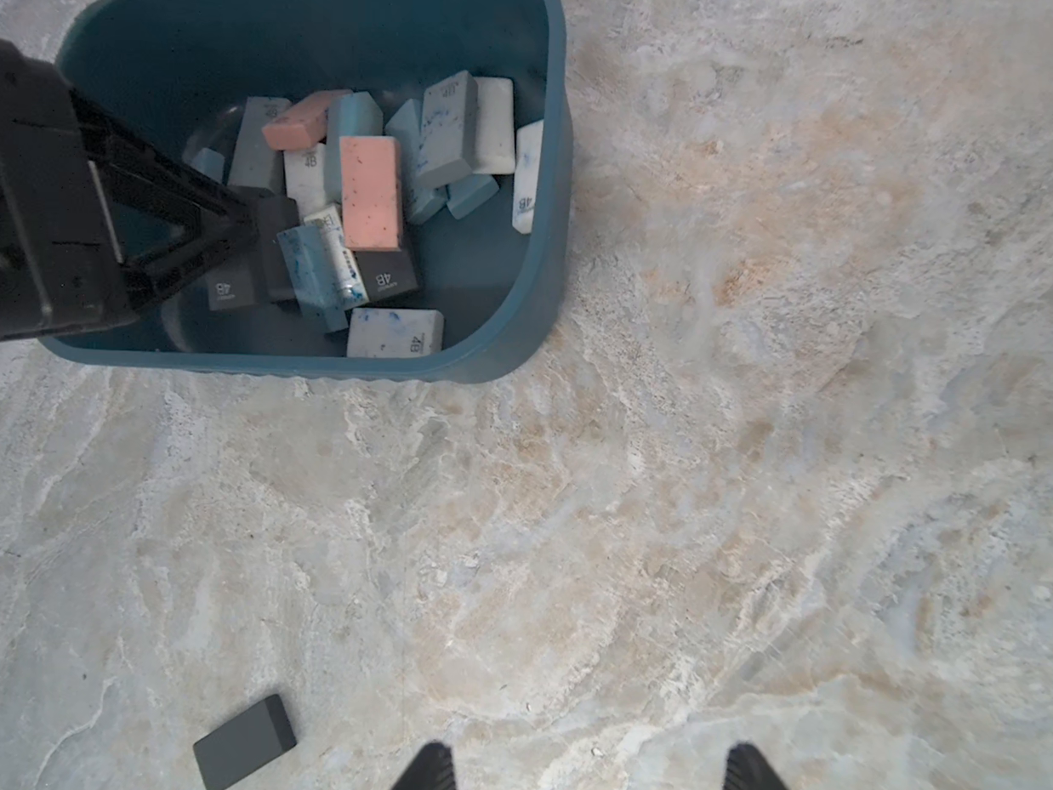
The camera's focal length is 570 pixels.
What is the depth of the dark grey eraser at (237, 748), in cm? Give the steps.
True size ≈ 4.7 cm
Edge pixels: (200, 771), (288, 717)
Apparent size = √((288 − 200)² + (771 − 717)²) = 103 px
Depth = focal length × true size ÷ apparent size = 570 × 4.7 ÷ 103 = 26.0 cm
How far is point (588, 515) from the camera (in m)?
0.251
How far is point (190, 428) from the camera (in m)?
0.301
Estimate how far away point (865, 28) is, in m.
0.249
